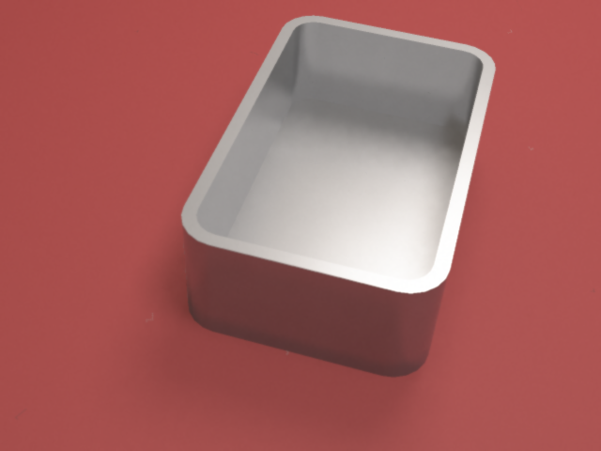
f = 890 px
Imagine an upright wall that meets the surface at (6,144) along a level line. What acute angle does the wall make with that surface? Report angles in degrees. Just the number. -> 90
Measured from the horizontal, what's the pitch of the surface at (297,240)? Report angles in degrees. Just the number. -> 0
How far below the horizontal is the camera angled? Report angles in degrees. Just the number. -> 46
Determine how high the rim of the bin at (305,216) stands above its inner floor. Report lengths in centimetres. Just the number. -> 5.5
